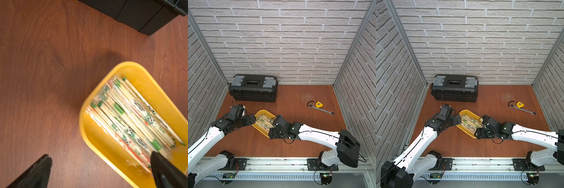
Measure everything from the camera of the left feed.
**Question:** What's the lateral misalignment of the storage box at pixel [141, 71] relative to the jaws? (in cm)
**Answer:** It comes to 7.6 centimetres to the right.

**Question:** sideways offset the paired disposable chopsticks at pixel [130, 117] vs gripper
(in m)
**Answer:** For the paired disposable chopsticks at pixel [130, 117]: 0.062 metres to the right.

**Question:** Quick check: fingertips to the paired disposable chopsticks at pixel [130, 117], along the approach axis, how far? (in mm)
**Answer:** Looks like 129 millimetres.

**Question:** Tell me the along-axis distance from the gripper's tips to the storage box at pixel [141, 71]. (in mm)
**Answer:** Something like 140 millimetres.

